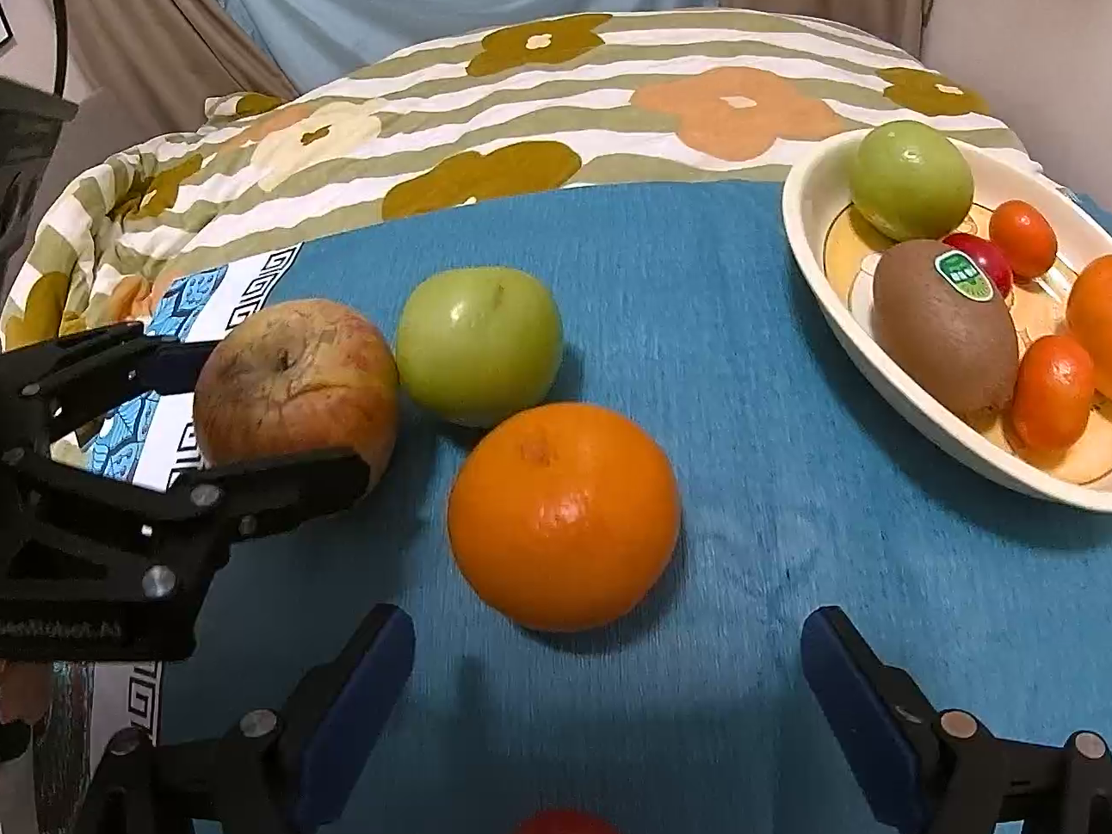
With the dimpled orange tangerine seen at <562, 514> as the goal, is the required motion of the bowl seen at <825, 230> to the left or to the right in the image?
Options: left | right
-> left
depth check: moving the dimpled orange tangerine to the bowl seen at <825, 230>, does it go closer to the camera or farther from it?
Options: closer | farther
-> farther
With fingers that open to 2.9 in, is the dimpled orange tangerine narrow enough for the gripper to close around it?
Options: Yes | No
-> Yes
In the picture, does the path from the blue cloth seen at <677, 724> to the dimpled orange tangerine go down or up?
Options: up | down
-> up
